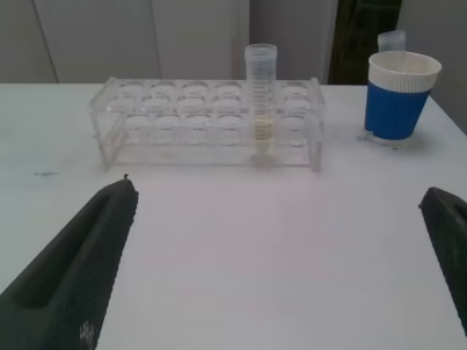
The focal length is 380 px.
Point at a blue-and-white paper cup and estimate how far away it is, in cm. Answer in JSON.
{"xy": [408, 77], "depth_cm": 39.5}
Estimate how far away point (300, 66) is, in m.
1.239
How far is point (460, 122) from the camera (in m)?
1.572
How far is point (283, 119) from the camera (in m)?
0.392
